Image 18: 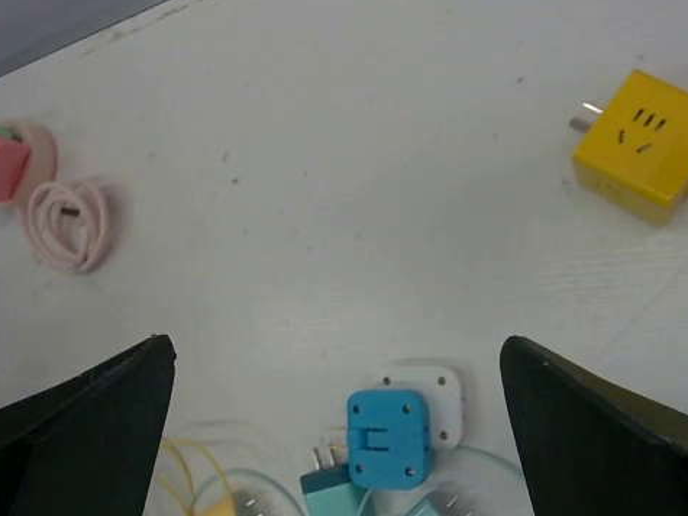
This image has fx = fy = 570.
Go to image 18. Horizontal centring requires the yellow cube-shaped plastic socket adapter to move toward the left.
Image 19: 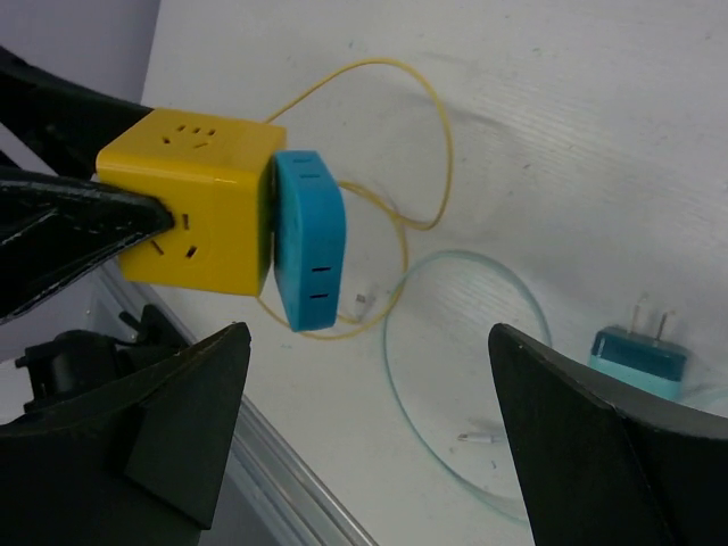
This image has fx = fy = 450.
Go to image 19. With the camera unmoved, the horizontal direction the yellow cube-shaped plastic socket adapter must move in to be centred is right.
